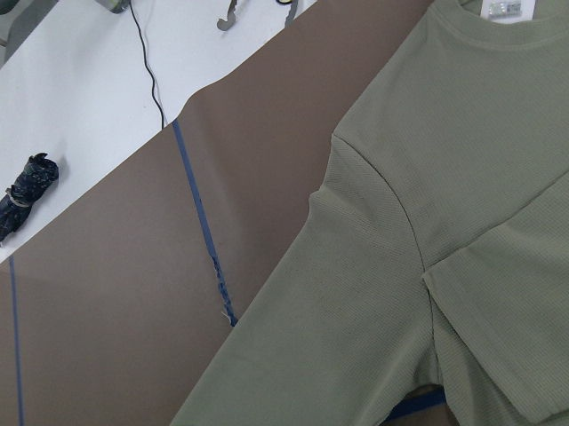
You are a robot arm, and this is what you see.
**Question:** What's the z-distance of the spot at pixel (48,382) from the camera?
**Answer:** 0.567 meters

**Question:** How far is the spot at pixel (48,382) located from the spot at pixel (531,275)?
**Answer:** 0.605 meters

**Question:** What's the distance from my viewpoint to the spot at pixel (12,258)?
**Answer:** 0.686 meters

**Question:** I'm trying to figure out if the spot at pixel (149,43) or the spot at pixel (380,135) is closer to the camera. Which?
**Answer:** The spot at pixel (380,135)

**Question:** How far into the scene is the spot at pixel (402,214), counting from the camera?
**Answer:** 0.352 meters

